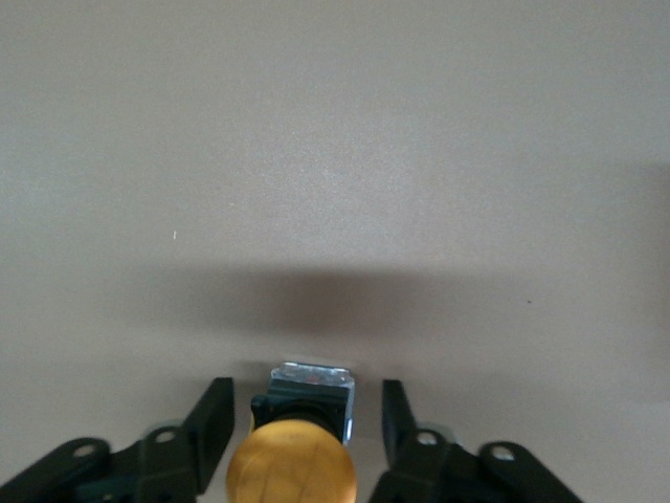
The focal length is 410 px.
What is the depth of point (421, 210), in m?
0.190
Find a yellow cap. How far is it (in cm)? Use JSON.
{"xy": [289, 461], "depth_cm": 11.6}
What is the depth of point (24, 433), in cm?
19.7
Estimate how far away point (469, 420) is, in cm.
19.3
